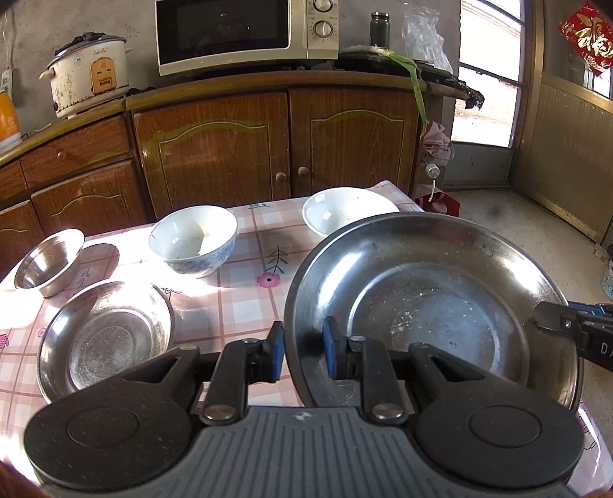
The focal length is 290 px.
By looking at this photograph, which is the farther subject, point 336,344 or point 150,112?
point 150,112

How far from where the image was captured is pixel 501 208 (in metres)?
1.532

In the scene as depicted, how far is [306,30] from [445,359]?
2.518 ft

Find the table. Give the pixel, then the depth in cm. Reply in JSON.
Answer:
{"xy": [245, 303], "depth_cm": 35.8}

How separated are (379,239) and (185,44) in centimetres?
68.5

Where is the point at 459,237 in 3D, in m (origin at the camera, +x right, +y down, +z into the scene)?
(0.126, -0.020, 0.210)

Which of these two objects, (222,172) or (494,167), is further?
(494,167)

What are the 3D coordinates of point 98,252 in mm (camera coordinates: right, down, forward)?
(-388, -18, 436)

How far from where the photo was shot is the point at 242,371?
80mm

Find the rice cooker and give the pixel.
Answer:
(90,75)

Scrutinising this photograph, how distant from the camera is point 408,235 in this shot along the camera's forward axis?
21.6 cm

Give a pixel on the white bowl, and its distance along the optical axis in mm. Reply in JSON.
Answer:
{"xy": [347, 209], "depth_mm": 484}

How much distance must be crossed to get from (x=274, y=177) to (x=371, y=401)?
69.5cm

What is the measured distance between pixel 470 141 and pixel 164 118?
184.8 centimetres

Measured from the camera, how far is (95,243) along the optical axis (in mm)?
461

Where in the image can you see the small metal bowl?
(50, 261)

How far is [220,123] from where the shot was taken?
592 millimetres

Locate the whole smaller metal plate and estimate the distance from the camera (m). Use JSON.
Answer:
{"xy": [105, 337], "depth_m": 0.298}

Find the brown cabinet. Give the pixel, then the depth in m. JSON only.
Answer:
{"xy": [276, 146], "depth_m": 0.659}

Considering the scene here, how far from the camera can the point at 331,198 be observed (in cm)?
47.8

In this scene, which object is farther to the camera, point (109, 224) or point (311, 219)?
point (109, 224)

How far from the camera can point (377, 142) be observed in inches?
28.19

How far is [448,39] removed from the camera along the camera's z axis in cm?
94.5
